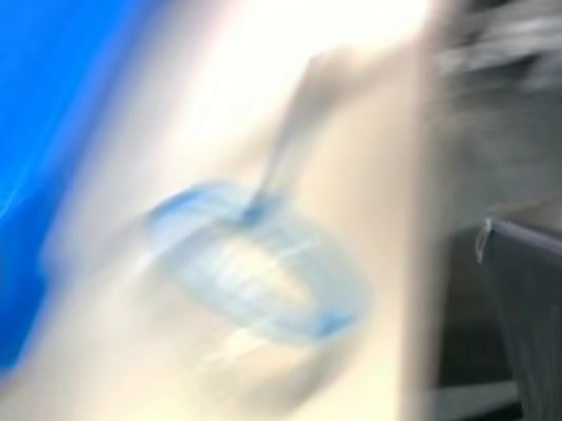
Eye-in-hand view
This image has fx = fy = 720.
<question>Please identify which of the spot at pixel 392,152 and the spot at pixel 116,249 is nearest the camera.</question>
<answer>The spot at pixel 116,249 is nearer the lens.</answer>
<question>If I'm looking through this camera, how far away is the spot at pixel 81,310?</question>
<answer>205 mm, roughly.</answer>
<question>Is the spot at pixel 103,356 less than 100 mm away from where the picture was taken? Return a boolean.</question>
<answer>false</answer>
<question>What is the true 3D distance from the spot at pixel 180,343 to the spot at pixel 392,152?</question>
<answer>~122 mm</answer>
<question>What's the depth to the spot at pixel 398,335?</question>
<answer>That's 225 mm.</answer>
<question>I want to know how far the spot at pixel 187,350 is from the camera.</question>
<answer>205 mm, roughly.</answer>
